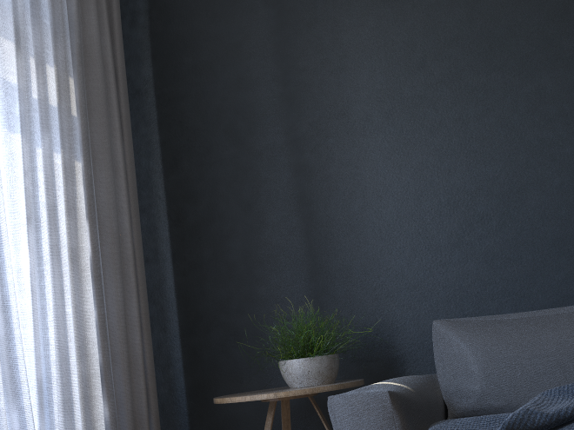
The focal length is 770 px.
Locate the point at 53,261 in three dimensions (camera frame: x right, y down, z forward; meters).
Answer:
(-0.85, 0.17, 2.78)

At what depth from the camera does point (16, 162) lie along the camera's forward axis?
2686mm

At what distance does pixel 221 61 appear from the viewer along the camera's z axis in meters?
3.75

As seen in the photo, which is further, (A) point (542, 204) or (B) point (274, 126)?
(B) point (274, 126)

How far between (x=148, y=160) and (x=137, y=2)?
84 centimetres

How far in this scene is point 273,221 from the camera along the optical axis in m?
3.55

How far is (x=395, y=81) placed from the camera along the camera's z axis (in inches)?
136

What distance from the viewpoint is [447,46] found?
3.40 meters

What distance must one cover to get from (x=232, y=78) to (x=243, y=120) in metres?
0.22

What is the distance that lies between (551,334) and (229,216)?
1.55m

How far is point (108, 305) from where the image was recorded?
10.2 ft

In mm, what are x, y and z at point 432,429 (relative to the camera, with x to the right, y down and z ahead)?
(450, 664, 2389)

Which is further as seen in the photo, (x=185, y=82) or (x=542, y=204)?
(x=185, y=82)

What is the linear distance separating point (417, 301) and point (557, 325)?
2.15 feet

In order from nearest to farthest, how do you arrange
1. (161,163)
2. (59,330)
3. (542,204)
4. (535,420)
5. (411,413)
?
(535,420) < (411,413) < (59,330) < (542,204) < (161,163)

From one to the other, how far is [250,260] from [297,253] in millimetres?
234

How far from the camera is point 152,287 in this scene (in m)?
3.70

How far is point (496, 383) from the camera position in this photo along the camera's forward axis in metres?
2.76

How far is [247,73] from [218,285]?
1022 millimetres

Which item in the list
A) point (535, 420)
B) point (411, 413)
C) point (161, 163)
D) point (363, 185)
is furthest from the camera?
point (161, 163)

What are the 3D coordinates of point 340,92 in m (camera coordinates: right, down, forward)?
(0.24, -0.56, 3.53)

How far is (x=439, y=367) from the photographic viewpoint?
9.64 ft

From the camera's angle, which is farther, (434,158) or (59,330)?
(434,158)
